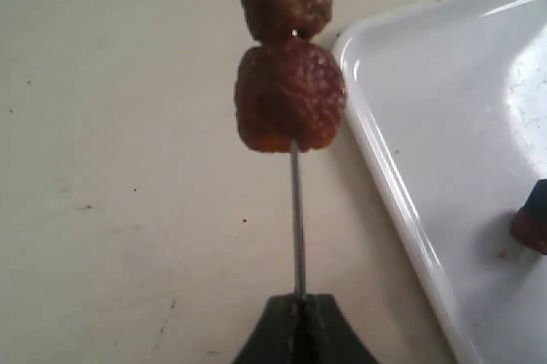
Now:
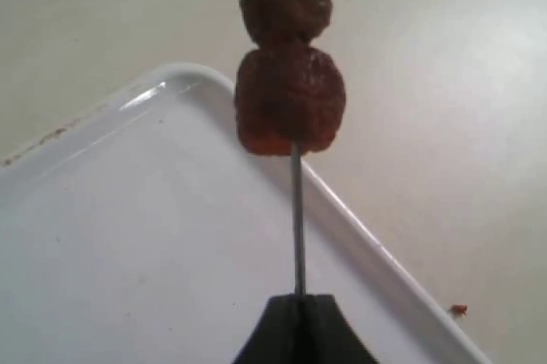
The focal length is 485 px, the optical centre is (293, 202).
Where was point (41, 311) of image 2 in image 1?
[433, 111]
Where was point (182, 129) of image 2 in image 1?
[537, 15]
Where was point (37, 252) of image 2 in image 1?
[436, 70]
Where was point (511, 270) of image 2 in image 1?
out of view
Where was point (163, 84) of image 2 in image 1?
out of view
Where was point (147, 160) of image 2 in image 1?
[511, 30]
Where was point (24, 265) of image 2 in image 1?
[427, 77]
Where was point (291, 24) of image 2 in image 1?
moved
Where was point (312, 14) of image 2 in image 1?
moved
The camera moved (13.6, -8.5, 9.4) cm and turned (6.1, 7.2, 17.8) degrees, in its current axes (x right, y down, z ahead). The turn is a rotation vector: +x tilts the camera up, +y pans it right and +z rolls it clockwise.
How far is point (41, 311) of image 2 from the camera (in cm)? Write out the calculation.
Match in image 1: (433, 111)
Lens distortion: small
Without the rotation = (433, 111) rotated by (-6.1, -7.2, -17.8) degrees = (343, 137)
Shift in x = 343 - 41 = 302 px
Pixels from centre = 343 - 293 = 50 px
Depth = (focal length * move right - pixels from centre * move ahead) / shift = (485 * 13.6 - 50 * 9.4) / 302 = (6596 - 470) / 302 = 6126 / 302 = 20.3 cm
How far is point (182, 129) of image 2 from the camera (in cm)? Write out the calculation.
Match in image 1: (537, 15)
Lens distortion: small
Without the rotation = (537, 15) rotated by (-6.1, -7.2, -17.8) degrees = (404, 28)
Shift in x = 404 - 182 = 222 px
Pixels from centre = 404 - 293 = 111 px
Depth = (focal length * move right - pixels from centre * move ahead) / shift = (485 * 13.6 - 111 * 9.4) / 222 = (6596 - 1043.4) / 222 = 5552.6 / 222 = 25.0 cm
